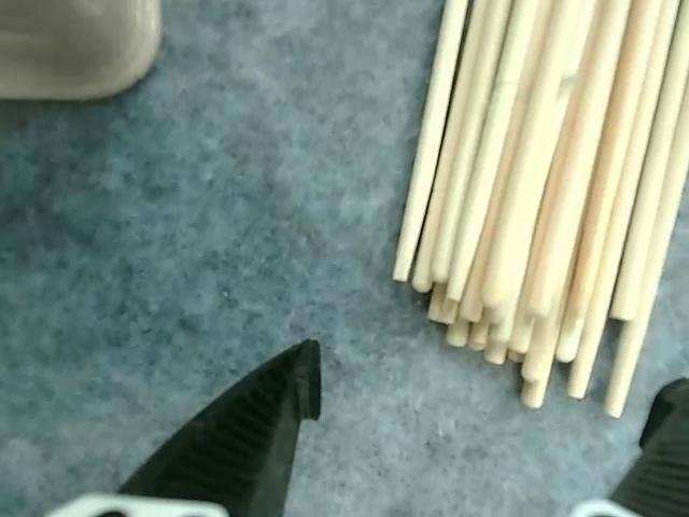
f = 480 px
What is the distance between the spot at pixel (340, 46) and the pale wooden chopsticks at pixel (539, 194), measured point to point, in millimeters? 63
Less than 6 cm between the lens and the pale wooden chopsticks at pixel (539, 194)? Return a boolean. False
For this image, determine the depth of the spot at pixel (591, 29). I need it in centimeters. 11.7
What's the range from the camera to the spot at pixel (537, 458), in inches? 5.3
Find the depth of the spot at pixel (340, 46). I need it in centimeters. 12.6
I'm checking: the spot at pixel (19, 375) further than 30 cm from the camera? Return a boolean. False
